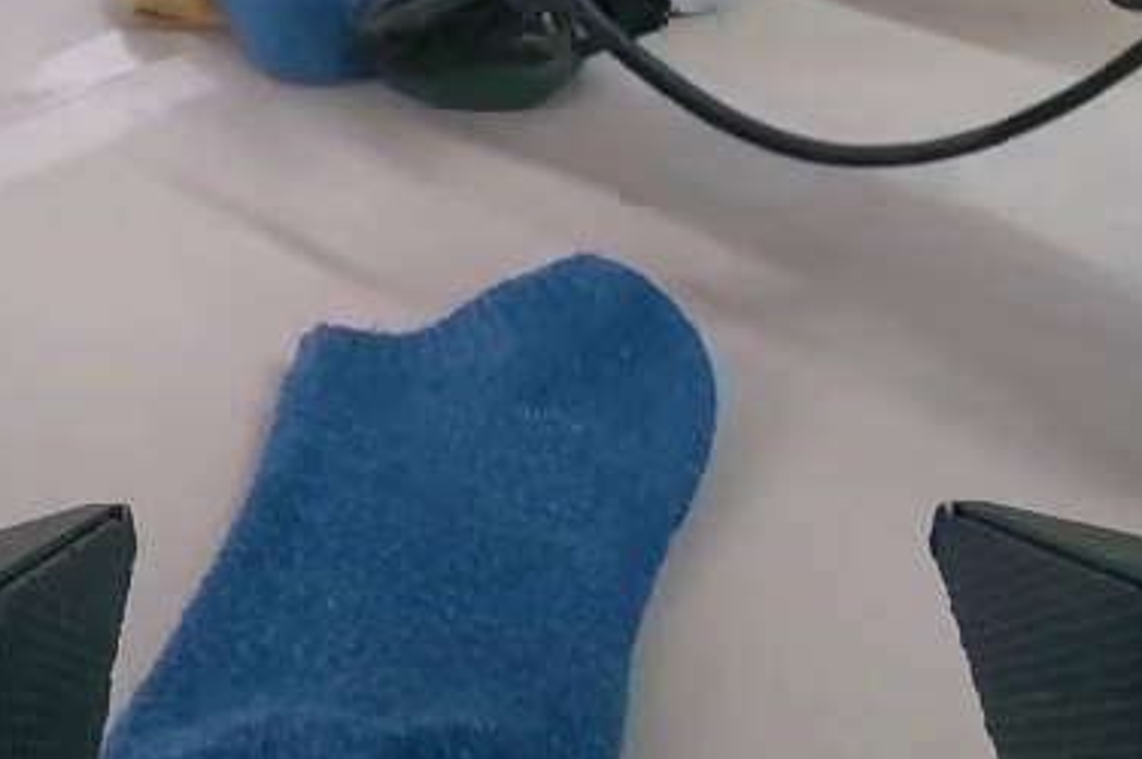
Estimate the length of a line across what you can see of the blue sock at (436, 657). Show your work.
True span ~ 7.5 cm
Opposite edges: (223, 552), (618, 748)
Span in pixels = sqrt((618 - 223)**2 + (748 - 552)**2) = 441 px
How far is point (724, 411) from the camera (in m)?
0.267
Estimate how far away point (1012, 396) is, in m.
0.272
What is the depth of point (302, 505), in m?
0.223
